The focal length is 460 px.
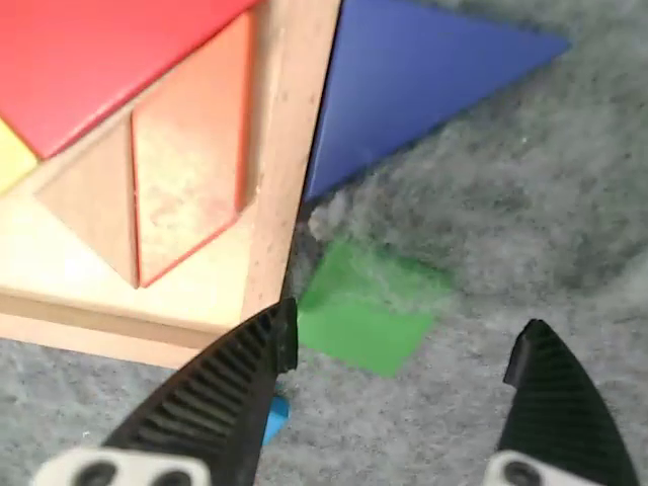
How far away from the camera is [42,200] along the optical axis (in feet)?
0.383

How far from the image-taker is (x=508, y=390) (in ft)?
0.501

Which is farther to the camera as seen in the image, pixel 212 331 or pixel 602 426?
pixel 212 331

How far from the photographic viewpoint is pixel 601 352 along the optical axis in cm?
14.4

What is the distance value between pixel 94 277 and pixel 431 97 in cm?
10.6

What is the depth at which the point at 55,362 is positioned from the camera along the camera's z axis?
0.151 m

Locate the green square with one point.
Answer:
(371, 309)

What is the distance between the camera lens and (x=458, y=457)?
0.550 feet

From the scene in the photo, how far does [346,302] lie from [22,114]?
0.091 metres

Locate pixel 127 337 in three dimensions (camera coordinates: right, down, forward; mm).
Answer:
(-61, 28, 135)

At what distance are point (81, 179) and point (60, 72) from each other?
0.025 metres

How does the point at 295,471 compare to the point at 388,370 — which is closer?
the point at 388,370

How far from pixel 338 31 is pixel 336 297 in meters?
0.067

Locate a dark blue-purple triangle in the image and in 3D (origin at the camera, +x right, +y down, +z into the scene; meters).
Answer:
[415, 71], at (0.018, -0.038, 0.101)

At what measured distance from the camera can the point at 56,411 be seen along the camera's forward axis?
0.527 feet

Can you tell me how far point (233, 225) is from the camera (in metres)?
0.122

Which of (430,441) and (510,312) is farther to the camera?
(430,441)

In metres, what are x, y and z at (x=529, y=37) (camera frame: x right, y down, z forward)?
(0.042, -0.044, 0.098)

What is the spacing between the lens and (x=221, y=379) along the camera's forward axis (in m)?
0.094
